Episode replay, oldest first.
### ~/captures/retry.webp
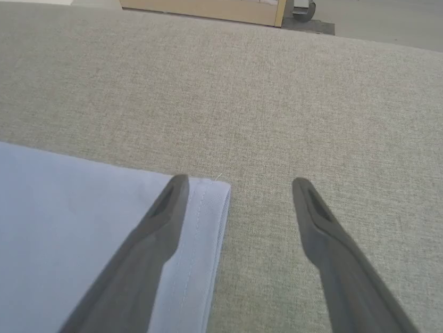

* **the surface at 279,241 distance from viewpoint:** 0.14 m
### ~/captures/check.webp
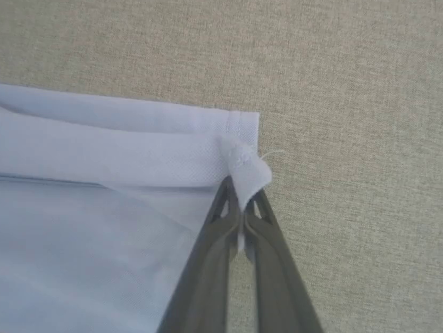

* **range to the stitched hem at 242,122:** 0.15 m
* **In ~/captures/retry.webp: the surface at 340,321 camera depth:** 0.07 m
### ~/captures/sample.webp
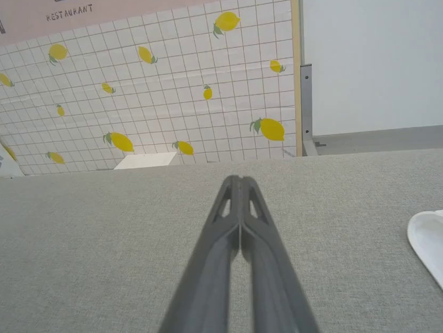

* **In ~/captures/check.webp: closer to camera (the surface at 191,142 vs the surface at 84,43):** the surface at 191,142
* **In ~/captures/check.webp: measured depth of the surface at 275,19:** 0.16 m
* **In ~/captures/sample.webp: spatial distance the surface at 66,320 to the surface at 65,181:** 0.32 m
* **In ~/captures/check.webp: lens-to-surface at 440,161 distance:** 0.15 m
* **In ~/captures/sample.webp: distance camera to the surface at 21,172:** 1.25 m
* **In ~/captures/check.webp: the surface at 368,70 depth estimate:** 0.15 m
